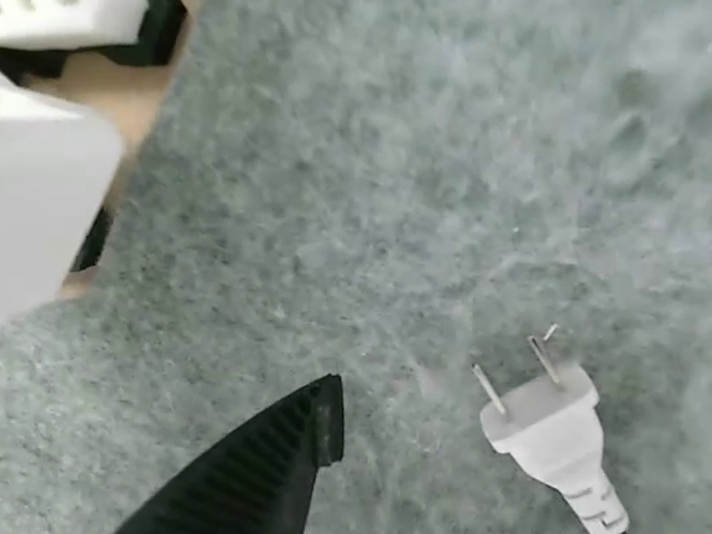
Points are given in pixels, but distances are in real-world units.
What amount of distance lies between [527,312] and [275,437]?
0.06 metres

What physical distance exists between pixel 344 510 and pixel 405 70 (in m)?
0.11

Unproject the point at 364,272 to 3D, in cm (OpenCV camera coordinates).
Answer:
(0.2, 0.1, 12.7)

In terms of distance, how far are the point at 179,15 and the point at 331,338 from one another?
0.08 meters

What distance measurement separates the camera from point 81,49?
119mm

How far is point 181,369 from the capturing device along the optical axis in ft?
0.48

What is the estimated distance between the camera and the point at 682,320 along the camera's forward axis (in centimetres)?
11.7

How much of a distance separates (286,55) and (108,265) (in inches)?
2.63

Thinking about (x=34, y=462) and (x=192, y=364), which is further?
(x=34, y=462)

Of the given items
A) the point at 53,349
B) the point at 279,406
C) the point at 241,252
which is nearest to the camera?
the point at 279,406

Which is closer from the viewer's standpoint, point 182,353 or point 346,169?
point 346,169

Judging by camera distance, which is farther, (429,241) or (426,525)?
(426,525)

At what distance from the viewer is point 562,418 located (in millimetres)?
120

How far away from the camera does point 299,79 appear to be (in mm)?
114

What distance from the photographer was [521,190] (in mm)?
114

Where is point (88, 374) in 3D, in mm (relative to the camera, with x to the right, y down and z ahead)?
(-71, 29, 152)

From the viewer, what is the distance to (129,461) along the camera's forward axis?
160 millimetres

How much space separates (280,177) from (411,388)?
58 mm

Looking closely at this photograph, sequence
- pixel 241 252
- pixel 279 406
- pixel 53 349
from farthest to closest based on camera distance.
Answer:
pixel 53 349 > pixel 241 252 > pixel 279 406

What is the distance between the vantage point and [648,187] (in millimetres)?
110

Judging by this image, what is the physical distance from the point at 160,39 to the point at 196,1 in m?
0.01

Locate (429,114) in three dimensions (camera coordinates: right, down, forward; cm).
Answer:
(1.5, -3.0, 11.2)

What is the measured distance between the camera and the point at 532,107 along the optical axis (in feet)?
0.36
